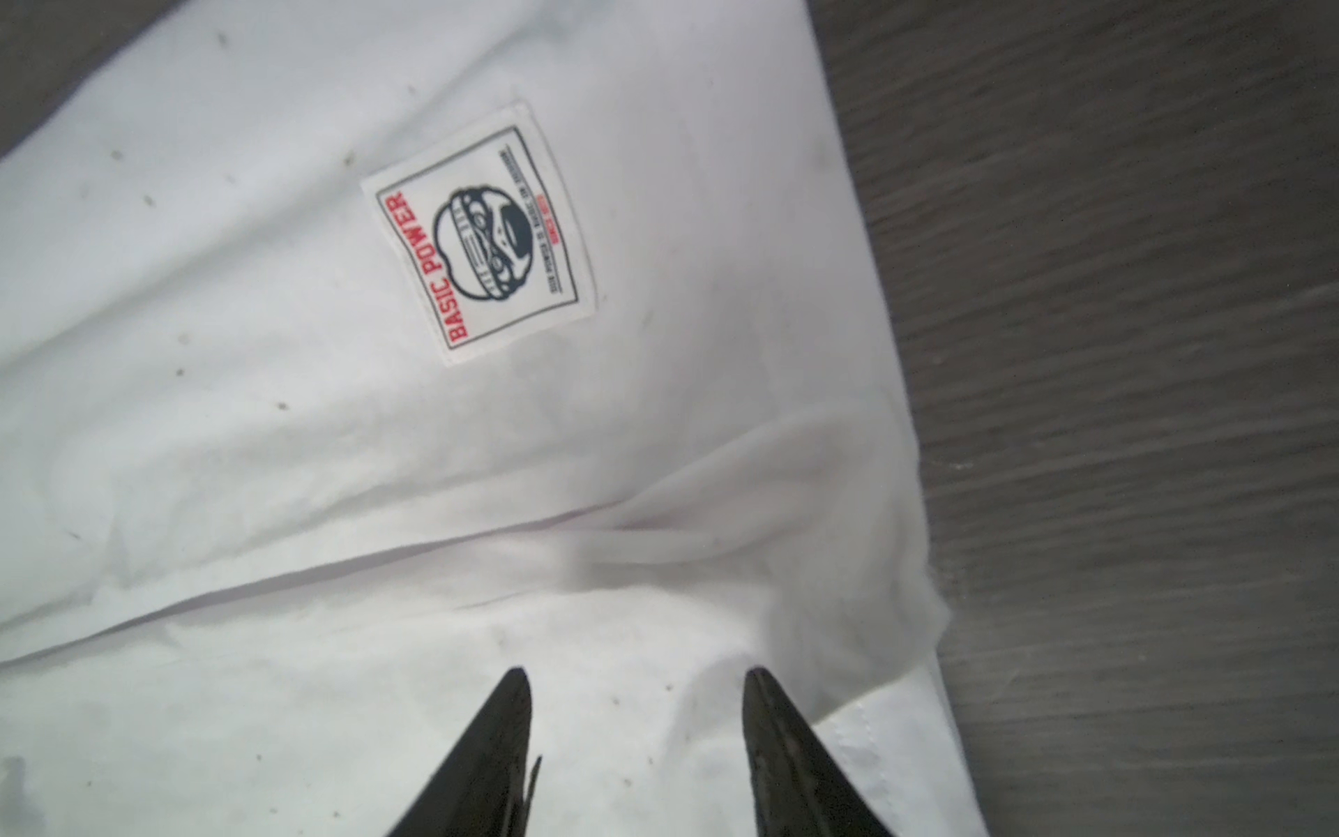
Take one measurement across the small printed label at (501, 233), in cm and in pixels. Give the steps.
Real span: about 3.9 cm
Opposite edges: (415, 276), (567, 202)
Span in pixels = sqrt((567 - 415)^2 + (276 - 202)^2) = 169 px
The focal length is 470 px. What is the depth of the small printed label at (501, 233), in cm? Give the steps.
Depth = focal length * real span / span in pixels = 470 * 3.9 / 169 = 10.8 cm
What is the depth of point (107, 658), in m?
0.168
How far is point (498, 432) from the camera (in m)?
0.114
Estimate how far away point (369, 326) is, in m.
0.111
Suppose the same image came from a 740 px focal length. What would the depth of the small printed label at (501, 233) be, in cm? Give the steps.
Depth = focal length * real span / span in pixels = 740 * 3.9 / 169 = 17.1 cm
